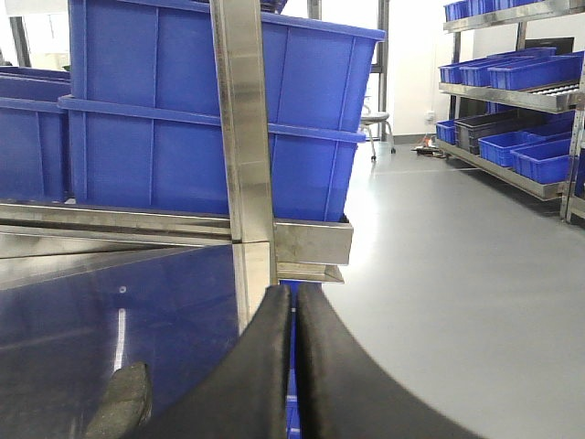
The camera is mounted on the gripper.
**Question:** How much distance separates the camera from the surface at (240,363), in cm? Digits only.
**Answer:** 8.0

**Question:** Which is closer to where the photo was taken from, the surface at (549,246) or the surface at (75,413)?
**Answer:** surface at (75,413)

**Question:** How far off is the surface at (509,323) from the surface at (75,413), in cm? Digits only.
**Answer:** 205.3

